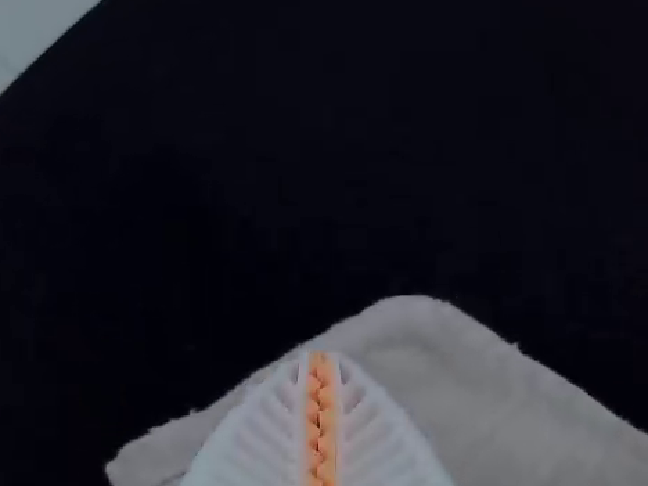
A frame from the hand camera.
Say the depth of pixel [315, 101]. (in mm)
Its depth is about 305 mm.
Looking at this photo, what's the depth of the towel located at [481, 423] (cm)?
It's about 22.4 cm away.
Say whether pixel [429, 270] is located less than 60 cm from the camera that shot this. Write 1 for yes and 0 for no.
1
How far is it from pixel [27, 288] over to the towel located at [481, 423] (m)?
Around 0.173 m, point to point.
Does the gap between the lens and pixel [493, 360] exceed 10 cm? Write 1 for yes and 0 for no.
1
